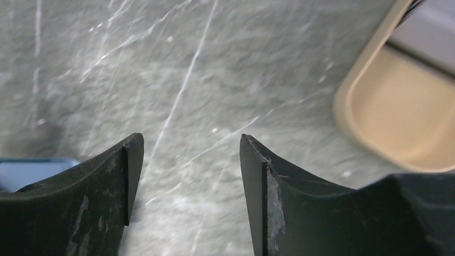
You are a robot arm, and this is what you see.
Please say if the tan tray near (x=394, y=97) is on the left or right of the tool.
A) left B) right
B

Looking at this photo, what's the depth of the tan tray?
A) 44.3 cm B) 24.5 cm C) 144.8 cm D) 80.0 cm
B

